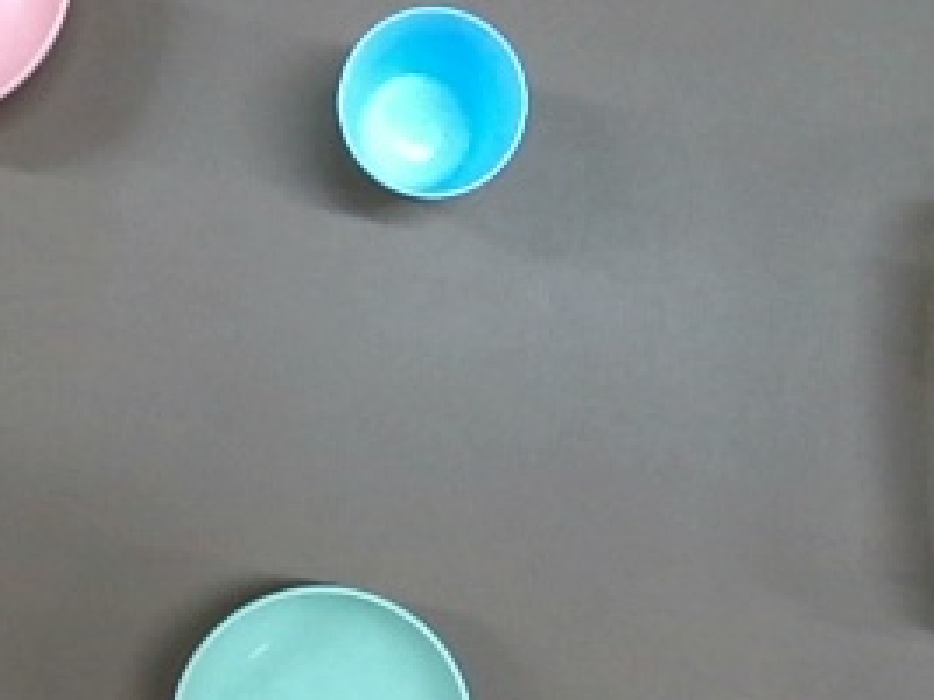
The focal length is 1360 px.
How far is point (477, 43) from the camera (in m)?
0.586
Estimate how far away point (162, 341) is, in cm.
63.7
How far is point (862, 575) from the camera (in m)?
0.648
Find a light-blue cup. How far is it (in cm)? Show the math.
Pixel: (428, 82)
Edge pixels: (337, 103), (526, 103)
Size in the image = 526 - 337 = 189 px
Real size: about 8.2 cm
Depth = focal length * real size / size in the image = 1360 * 8.2 / 189 = 59.0 cm
